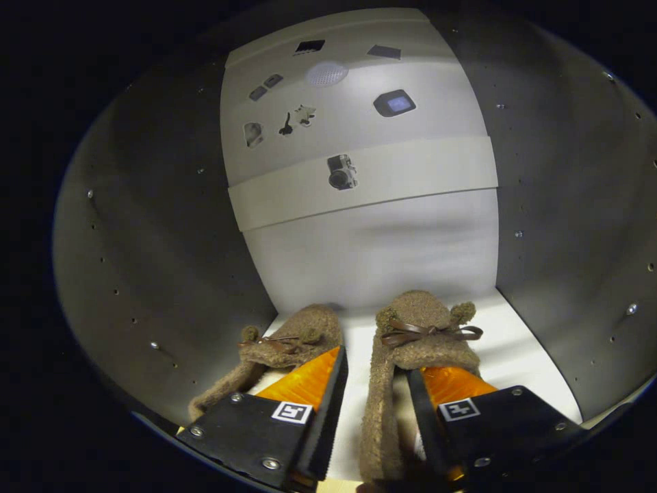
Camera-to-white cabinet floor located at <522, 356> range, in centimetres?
About 12.3 cm
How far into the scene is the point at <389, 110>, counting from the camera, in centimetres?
About 21.2 cm
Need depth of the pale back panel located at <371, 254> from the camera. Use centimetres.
About 27.3 cm
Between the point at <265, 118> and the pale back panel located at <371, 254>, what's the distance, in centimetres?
About 25.8 cm
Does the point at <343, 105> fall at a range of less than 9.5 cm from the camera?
No
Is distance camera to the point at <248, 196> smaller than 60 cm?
Yes
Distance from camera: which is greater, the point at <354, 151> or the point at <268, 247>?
The point at <268, 247>
